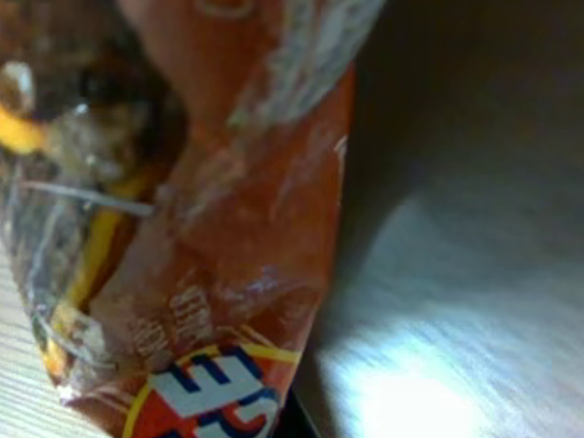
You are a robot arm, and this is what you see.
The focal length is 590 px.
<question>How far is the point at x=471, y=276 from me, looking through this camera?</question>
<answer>3.0 inches</answer>
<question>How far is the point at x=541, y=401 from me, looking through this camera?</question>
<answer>3.4 inches</answer>
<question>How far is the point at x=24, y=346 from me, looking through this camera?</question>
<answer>4.7 inches</answer>
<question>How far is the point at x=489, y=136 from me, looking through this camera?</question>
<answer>2.5 inches</answer>
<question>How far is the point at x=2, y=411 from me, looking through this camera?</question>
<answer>5.6 inches</answer>
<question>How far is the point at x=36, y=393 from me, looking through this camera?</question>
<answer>5.1 inches</answer>
